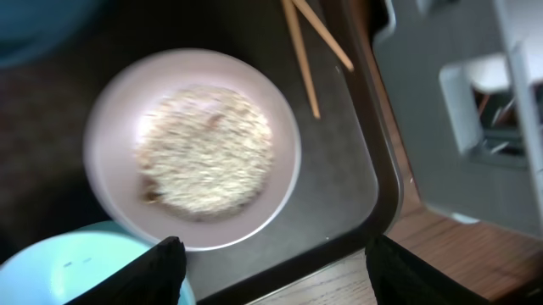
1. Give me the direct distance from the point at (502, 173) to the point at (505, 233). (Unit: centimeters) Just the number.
16.2
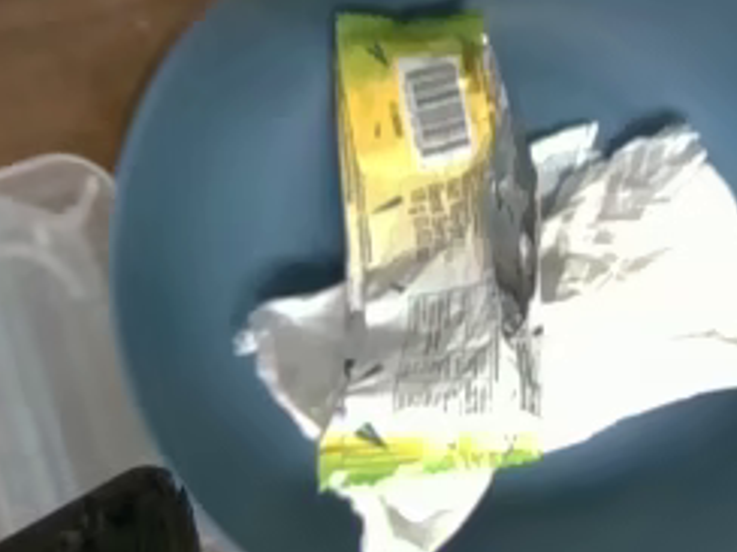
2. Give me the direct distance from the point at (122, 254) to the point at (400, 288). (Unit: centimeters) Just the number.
6.9
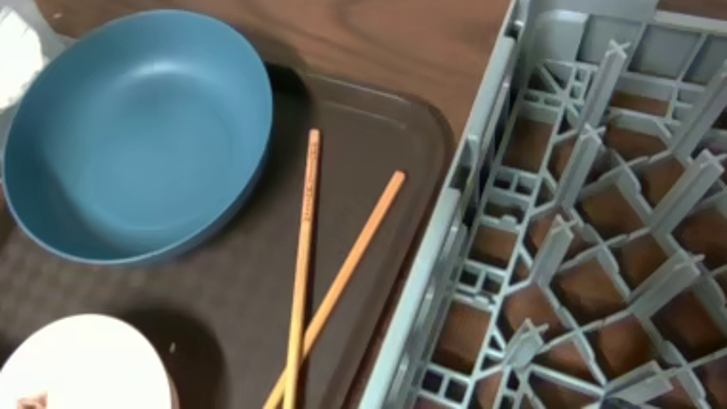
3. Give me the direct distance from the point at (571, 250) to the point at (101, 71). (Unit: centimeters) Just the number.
35.9
